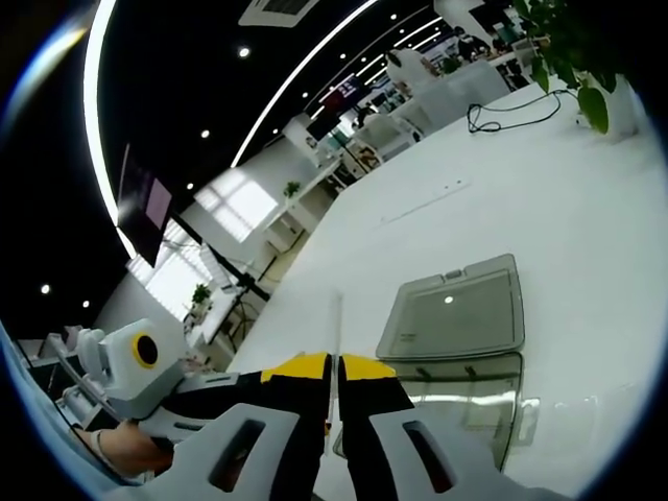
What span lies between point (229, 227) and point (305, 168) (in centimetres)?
286.2

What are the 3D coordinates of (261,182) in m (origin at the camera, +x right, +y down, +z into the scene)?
(-1.921, -1.921, 5.353)

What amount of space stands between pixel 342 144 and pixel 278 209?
2630mm

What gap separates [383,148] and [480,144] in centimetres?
167.7

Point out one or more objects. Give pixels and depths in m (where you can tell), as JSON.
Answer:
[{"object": "box", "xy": [471, 390], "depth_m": 0.151}, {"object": "divider", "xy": [336, 312]}]

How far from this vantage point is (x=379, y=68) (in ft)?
14.19

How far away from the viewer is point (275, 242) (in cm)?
489.9

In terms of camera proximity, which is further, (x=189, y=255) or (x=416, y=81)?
(x=189, y=255)

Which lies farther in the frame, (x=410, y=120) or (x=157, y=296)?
(x=157, y=296)

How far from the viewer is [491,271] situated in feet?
0.67

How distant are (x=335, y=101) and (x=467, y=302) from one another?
276.1cm

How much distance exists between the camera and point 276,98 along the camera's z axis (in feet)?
11.35

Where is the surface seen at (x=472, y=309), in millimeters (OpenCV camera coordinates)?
(144, 57, 195)

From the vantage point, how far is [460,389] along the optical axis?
160mm

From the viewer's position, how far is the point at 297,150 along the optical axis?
19.875ft

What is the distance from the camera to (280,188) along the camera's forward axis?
219.47 inches

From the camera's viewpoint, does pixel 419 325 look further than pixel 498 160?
No

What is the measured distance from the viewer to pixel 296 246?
457.5cm
